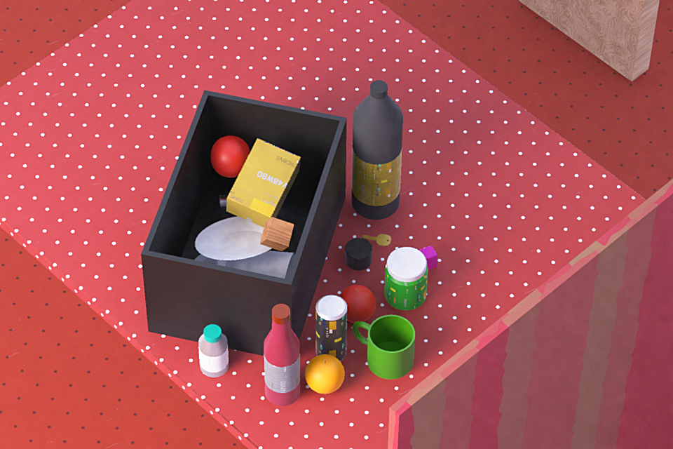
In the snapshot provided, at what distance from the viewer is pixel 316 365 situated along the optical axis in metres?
4.032

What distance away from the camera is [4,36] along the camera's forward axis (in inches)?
223.61

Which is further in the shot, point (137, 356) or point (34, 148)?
point (137, 356)

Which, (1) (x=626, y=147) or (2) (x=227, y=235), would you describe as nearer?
(2) (x=227, y=235)

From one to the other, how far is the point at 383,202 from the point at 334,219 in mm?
94

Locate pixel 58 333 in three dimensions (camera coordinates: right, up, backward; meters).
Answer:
(-0.600, -0.235, -5.133)

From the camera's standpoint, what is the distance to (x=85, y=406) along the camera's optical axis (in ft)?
16.451

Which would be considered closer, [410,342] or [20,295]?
[410,342]

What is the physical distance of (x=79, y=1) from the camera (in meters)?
5.754

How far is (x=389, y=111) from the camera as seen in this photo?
13.508 ft

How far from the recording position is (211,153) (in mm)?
4216

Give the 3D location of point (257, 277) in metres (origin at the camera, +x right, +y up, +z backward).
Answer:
(-0.131, -0.088, -3.948)

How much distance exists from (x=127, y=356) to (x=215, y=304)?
3.597ft

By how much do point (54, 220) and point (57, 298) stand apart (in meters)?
0.910

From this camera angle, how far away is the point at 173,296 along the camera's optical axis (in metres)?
4.048

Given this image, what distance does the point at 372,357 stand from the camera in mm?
4065

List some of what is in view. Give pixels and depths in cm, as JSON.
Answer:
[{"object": "plate", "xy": [230, 240], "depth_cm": 416.6}, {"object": "bottle", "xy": [282, 359], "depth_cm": 394.6}]

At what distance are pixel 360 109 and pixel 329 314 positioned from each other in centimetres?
37.8
